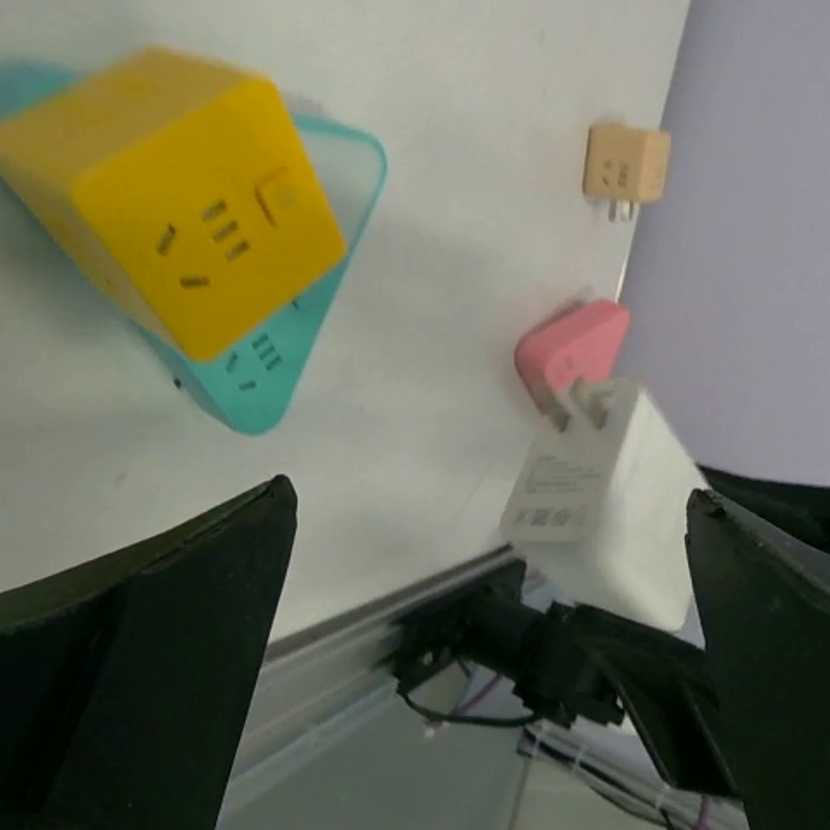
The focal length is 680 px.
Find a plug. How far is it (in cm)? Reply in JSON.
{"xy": [597, 505], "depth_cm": 16.8}
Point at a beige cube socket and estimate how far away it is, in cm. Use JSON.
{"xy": [628, 156], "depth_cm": 55.3}
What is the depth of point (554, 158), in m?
0.52
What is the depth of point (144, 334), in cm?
26.1
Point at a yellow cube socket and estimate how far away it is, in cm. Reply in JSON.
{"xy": [166, 172], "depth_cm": 16.1}
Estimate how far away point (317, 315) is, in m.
0.29
